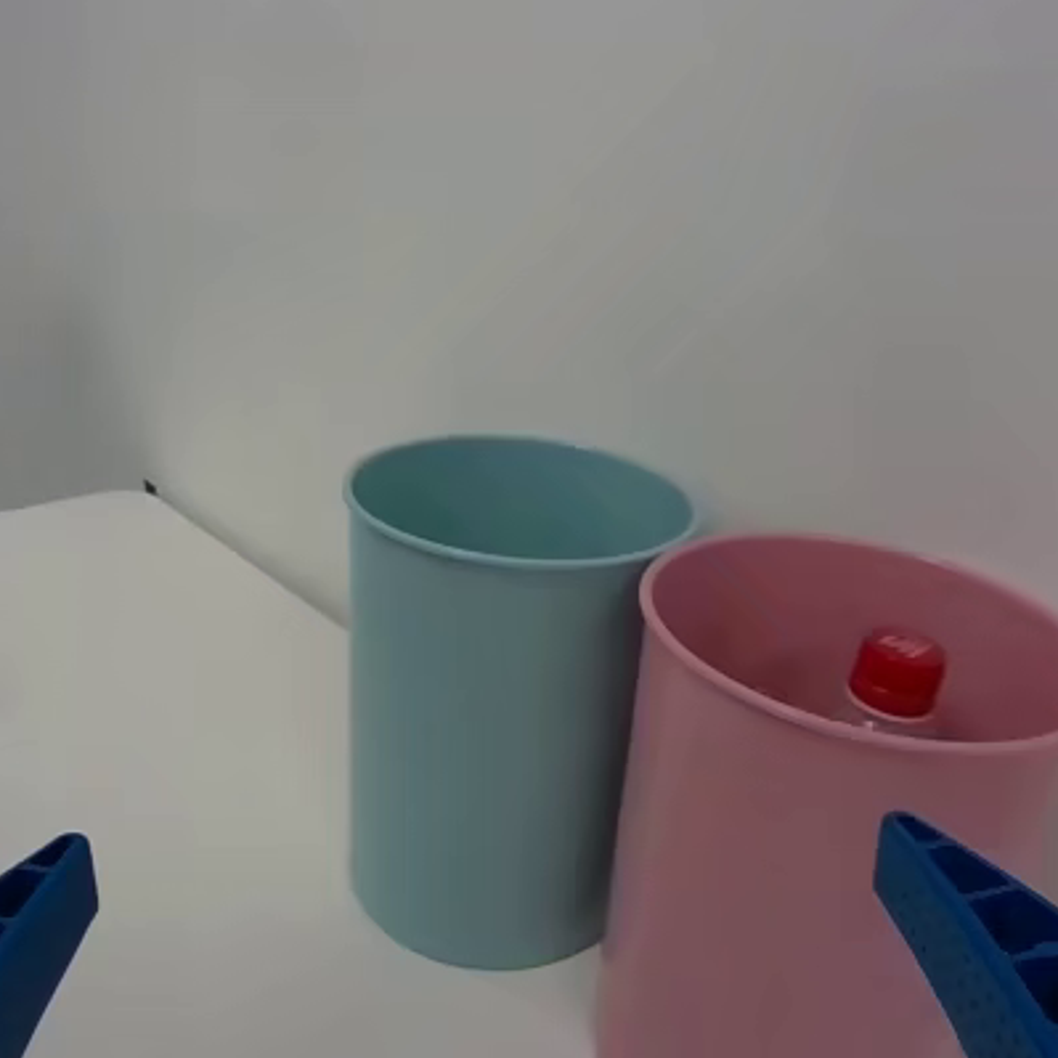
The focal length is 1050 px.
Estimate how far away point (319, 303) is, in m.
0.739
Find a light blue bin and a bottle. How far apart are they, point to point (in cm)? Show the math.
Light blue bin: pixel (497, 632), depth ≈ 42.3 cm
Bottle: pixel (889, 677), depth ≈ 40.8 cm
Difference across the image ≈ 15.5 cm
Depth difference = 42.3 - 40.8 = 1.5 cm
Straight-line distance = sqrt(difference across the image^2 + depth difference^2) = sqrt(15.5^2 + 1.5^2) = 15.6 cm
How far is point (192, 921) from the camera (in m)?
0.515
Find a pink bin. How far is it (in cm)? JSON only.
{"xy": [754, 995], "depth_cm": 36.8}
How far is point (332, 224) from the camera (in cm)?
70.6
